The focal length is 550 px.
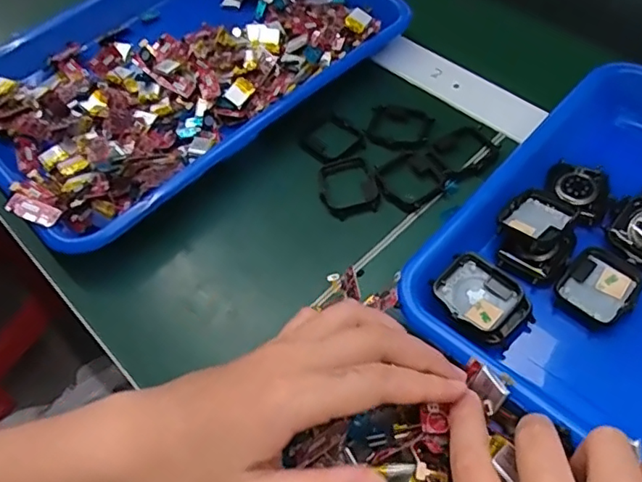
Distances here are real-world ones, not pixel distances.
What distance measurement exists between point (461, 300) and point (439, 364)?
5.3cm

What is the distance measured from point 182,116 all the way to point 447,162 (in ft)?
0.670

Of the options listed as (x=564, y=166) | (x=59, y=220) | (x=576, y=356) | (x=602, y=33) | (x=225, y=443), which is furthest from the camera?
(x=602, y=33)

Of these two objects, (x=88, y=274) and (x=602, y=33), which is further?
(x=602, y=33)

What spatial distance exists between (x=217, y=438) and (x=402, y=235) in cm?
18.4

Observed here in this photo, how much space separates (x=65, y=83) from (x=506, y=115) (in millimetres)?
358

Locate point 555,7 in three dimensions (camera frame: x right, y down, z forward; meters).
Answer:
(0.627, -0.624, 1.444)

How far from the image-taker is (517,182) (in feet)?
1.062

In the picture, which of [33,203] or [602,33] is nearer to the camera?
[33,203]

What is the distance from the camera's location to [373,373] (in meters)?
0.231

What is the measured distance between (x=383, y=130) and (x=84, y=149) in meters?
0.218

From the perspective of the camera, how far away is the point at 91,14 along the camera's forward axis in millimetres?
512

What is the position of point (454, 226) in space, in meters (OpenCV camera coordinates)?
(0.076, -0.008, 0.310)

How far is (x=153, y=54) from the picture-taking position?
1.509ft

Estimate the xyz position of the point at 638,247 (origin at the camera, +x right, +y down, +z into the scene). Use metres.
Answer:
(0.179, 0.004, 0.302)

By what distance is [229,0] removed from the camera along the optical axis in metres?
0.516

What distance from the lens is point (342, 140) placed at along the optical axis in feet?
1.341

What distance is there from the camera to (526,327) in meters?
0.301

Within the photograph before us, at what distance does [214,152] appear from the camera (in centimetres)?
38.4

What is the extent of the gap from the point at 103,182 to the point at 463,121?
0.258m

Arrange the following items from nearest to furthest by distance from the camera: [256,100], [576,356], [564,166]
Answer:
[576,356]
[564,166]
[256,100]

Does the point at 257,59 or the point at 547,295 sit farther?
the point at 257,59

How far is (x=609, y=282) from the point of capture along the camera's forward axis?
30.1 centimetres
